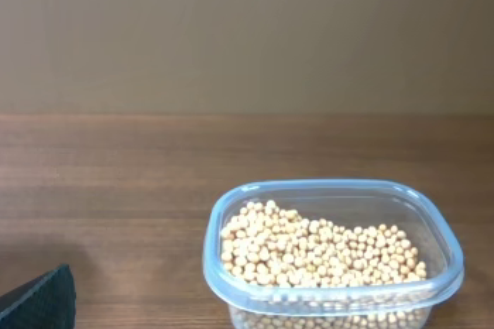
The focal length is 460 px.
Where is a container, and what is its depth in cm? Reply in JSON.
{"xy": [297, 321], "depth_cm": 26.3}
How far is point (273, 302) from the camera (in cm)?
24.7
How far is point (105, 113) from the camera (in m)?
0.61
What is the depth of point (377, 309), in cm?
25.4
